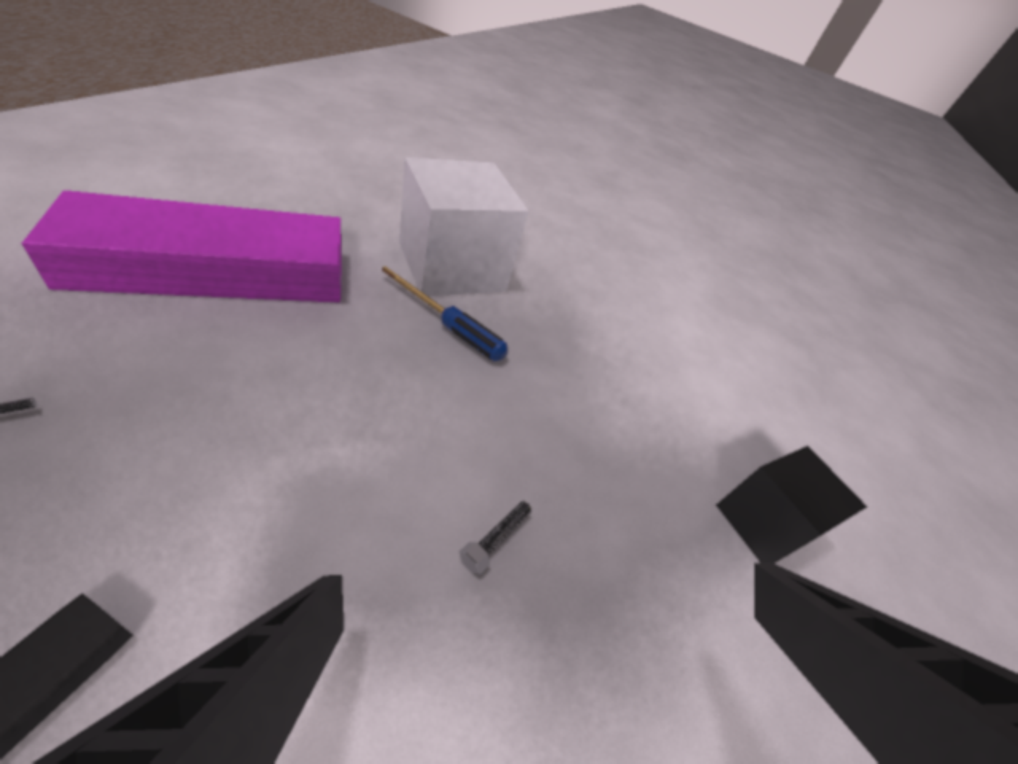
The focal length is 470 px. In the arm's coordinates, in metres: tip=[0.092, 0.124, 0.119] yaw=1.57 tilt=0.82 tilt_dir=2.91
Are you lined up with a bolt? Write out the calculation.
Bolt: at (493, 538)
Going straight down, the gripper lands at: (509, 641)
Error right in the picture ≈ -0.006 m
Error up in the picture ≈ 0.031 m
Picture right, in the arm's axes = (cos(yaw), sin(yaw)) = (cos(1.57), sin(1.57)) = (0.001, 1.000)
Picture up, in the arm's axes = (-sin(yaw), cos(yaw)) = (-1.000, 0.001)
Move = error right × picture right + error up × picture up = -0.006 × (0.001, 1.000) + 0.031 × (-1.000, 0.001) = (-0.031, -0.006) m
Target = tip + move = (0.092, 0.124) + (-0.031, -0.006) = (0.061, 0.118) m
Distance to move = √((-0.031)² + (-0.006)²) = 0.032 m
Lined up (within 0.02 m)? 0.032 ≥ 0.02, so no
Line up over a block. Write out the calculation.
Block: at (788, 505)
Going straight down, the gripper lands at: (509, 641)
Error right in the picture ≈ 0.104 m
Error up in the picture ≈ 0.043 m
Picture right, in the arm's axes = (cos(yaw), sin(yaw)) = (cos(1.57), sin(1.57)) = (0.001, 1.000)
Picture up, in the arm's axes = (-sin(yaw), cos(yaw)) = (-1.000, 0.001)
Move = error right × picture right + error up × picture up = 0.104 × (0.001, 1.000) + 0.043 × (-1.000, 0.001) = (-0.043, 0.104) m
Target = tip + move = (0.092, 0.124) + (-0.043, 0.104) = (0.049, 0.228) m
Distance to move = √((-0.043)² + 0.104²) = 0.113 m
Lined up before the move (within 0.02 m)? 0.113 ≥ 0.02, so no
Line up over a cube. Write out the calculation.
Cube: at (458, 226)
Going straight down, the gripper lands at: (509, 641)
Error right in the picture ≈ -0.032 m
Error up in the picture ≈ 0.176 m
Picture right, in the arm's axes = (cos(yaw), sin(yaw)) = (cos(1.57), sin(1.57)) = (0.001, 1.000)
Picture up, in the arm's axes = (-sin(yaw), cos(yaw)) = (-1.000, 0.001)
Move = error right × picture right + error up × picture up = -0.032 × (0.001, 1.000) + 0.176 × (-1.000, 0.001) = (-0.176, -0.032) m
Target = tip + move = (0.092, 0.124) + (-0.176, -0.032) = (-0.084, 0.092) m
Distance to move = √((-0.176)² + (-0.032)²) = 0.179 m
Lined up before the move (within 0.02 m)? 0.179 ≥ 0.02, so no
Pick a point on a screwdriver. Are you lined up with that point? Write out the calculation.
Screwdriver: at (460, 323)
Going straight down, the gripper lands at: (509, 641)
Error right in the picture ≈ -0.024 m
Error up in the picture ≈ 0.140 m
Picture right, in the arm's axes = (cos(yaw), sin(yaw)) = (cos(1.57), sin(1.57)) = (0.001, 1.000)
Picture up, in the arm's axes = (-sin(yaw), cos(yaw)) = (-1.000, 0.001)
Move = error right × picture right + error up × picture up = -0.024 × (0.001, 1.000) + 0.140 × (-1.000, 0.001) = (-0.140, -0.024) m
Target = tip + move = (0.092, 0.124) + (-0.140, -0.024) = (-0.048, 0.100) m
Distance to move = √((-0.140)² + (-0.024)²) = 0.142 m
Lined up (within 0.02 m)? 0.142 ≥ 0.02, so no
